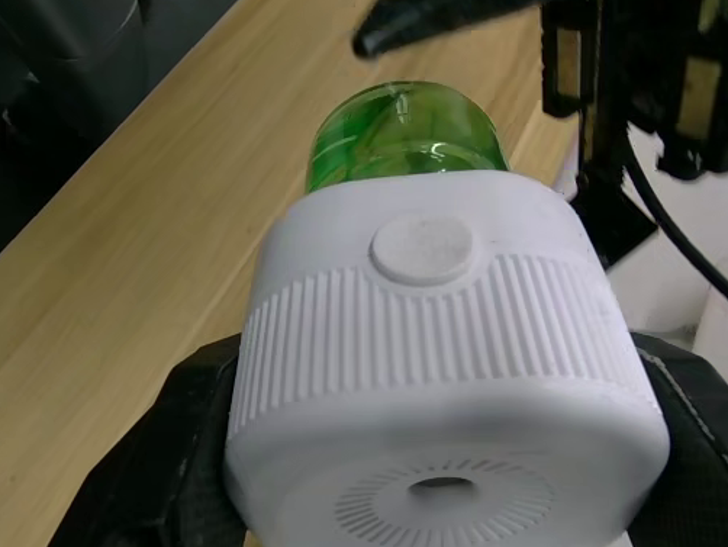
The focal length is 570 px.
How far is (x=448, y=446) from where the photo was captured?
0.197 ft

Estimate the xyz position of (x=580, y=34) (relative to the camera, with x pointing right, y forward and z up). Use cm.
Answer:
(5.6, 14.5, 6.2)

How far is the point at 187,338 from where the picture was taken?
31.7cm

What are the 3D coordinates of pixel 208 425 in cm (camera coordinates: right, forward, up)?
(-1.8, 6.6, -1.8)

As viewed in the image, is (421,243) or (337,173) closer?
(421,243)

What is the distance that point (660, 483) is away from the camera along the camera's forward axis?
0.07 meters

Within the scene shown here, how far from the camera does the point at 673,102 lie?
139 mm

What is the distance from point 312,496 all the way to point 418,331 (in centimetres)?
2.5

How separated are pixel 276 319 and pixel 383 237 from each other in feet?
0.05

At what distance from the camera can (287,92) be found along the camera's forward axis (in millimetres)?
378

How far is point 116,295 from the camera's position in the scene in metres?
0.30

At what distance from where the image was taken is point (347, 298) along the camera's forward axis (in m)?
0.07

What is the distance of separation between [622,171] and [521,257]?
135 mm

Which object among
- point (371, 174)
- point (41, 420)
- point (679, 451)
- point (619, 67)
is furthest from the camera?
point (41, 420)

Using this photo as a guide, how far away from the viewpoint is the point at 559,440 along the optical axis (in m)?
0.06

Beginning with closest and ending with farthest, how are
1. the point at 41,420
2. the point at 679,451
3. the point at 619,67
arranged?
1. the point at 679,451
2. the point at 619,67
3. the point at 41,420

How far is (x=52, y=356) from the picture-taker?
28.3cm

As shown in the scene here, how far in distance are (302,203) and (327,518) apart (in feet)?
0.14

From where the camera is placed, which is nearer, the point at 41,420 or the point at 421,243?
the point at 421,243

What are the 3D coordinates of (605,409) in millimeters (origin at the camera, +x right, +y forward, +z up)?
(25, 58, -14)

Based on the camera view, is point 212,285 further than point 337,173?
Yes
